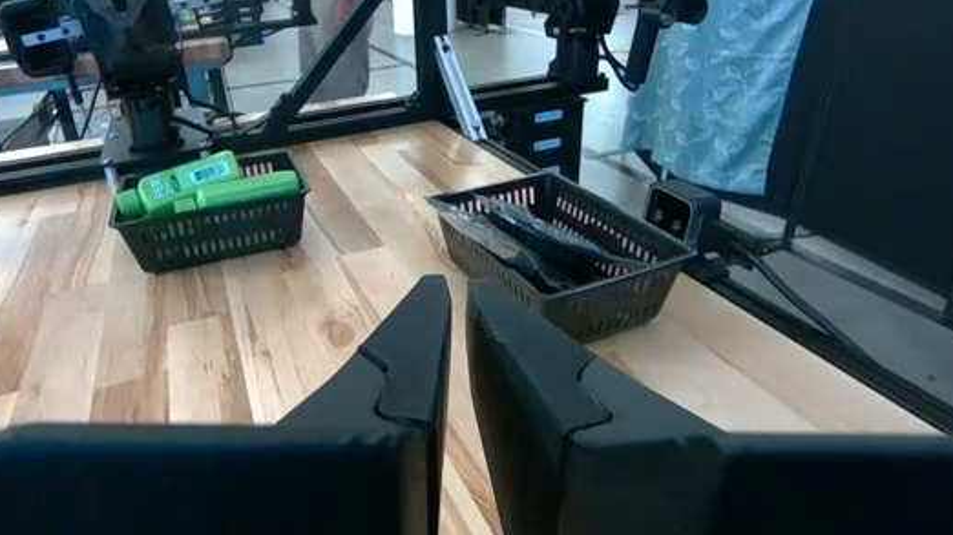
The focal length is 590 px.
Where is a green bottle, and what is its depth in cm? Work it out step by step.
Location: (167, 187)
Edge pixels: (120, 208), (239, 168)
Size in pixels = √((239 - 120)² + (208 - 168)²) = 126 px
Real size ≈ 10.0 cm
Distance = focal length · real size / size in pixels = 590 · 10.0 / 126 = 46.8 cm
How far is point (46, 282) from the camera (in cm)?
48.7
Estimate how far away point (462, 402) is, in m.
0.332
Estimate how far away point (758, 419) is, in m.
0.306
